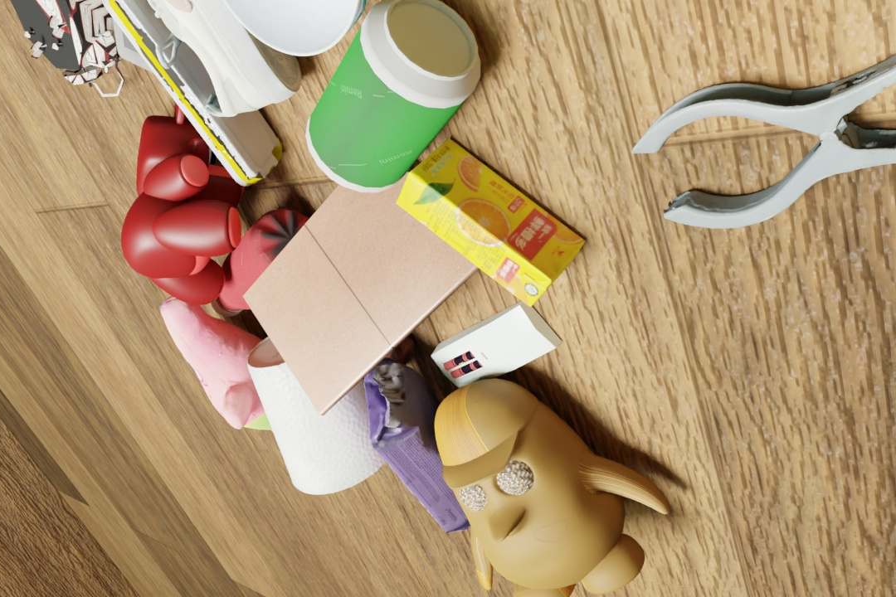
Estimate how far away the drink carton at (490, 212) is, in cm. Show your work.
Edges: (416, 165), (560, 274)
Real span parallel to the image plane ≈ 13.9 cm
Apparent span = √((560 − 416)² + (274 − 165)²) = 181 px
Focal length ≈ 760 px
Depth = focal length × real span / apparent span = 760 × 13.9 / 181 = 58.4 cm
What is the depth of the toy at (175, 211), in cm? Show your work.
Edges: (197, 133), (166, 292)
Real span parallel to the image plane ≈ 16.5 cm
Apparent span = √((197 − 166)² + (292 − 133)²) = 162 px
Depth = focal length × real span / apparent span = 760 × 16.5 / 162 = 77.4 cm
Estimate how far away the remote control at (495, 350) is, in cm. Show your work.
Edges: (443, 373), (545, 321)
Real span parallel to the image plane ≈ 10.7 cm
Apparent span = √((545 − 443)² + (373 − 321)²) = 114 px
Depth = focal length × real span / apparent span = 760 × 10.7 / 114 = 71.3 cm
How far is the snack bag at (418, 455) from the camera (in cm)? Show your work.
Edges: (402, 362), (446, 532)
Real span parallel to the image plane ≈ 17.8 cm
Apparent span = √((446 − 402)² + (532 − 362)²) = 176 px
Depth = focal length × real span / apparent span = 760 × 17.8 / 176 = 76.9 cm
